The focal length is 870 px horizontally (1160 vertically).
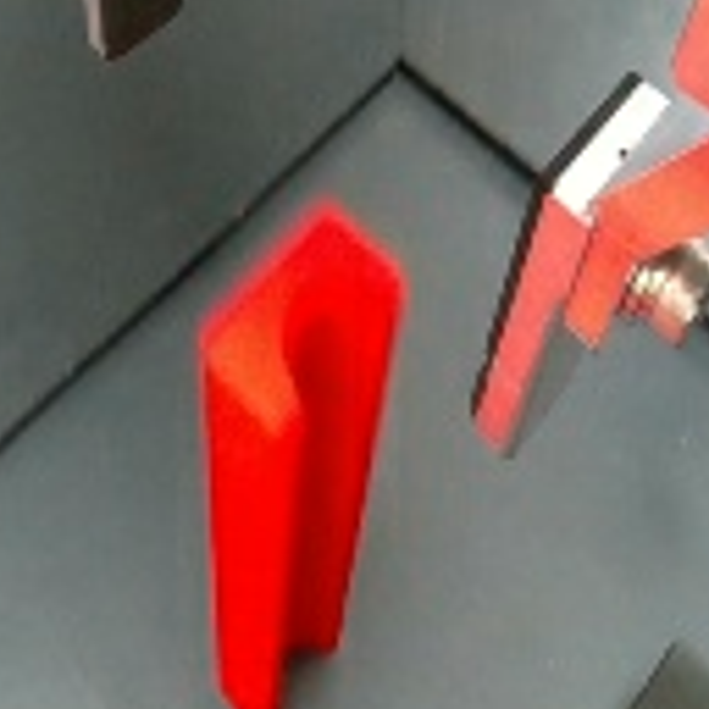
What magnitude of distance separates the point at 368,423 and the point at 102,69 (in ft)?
0.597

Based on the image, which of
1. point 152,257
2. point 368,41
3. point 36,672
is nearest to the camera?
point 36,672

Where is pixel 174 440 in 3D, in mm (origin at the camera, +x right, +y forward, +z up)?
(-69, 328, -25)

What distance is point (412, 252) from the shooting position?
38.0 centimetres

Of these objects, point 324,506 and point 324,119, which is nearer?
point 324,506

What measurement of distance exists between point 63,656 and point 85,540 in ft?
0.108

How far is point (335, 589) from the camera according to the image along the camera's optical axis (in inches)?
10.52

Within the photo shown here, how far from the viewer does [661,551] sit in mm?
329

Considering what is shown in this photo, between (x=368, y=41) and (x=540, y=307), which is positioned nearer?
(x=540, y=307)

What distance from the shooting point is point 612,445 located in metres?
0.347

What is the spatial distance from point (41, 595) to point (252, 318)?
16.8 centimetres

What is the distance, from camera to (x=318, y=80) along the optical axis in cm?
39.1

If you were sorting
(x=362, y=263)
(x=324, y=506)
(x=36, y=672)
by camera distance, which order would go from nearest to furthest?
(x=362, y=263)
(x=324, y=506)
(x=36, y=672)

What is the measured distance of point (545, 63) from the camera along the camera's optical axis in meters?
0.392

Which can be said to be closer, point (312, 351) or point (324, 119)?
point (312, 351)

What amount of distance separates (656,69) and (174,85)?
0.653 feet

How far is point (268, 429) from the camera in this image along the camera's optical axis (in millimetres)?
163

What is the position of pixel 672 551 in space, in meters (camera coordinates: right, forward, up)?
(0.115, 0.330, -0.054)

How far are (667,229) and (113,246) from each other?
264mm

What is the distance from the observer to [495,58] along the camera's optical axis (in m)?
0.402

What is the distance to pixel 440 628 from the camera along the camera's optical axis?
12.09 inches

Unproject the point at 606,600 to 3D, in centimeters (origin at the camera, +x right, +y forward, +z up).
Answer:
(8.8, 31.8, -6.5)

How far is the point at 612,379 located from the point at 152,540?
0.615 feet
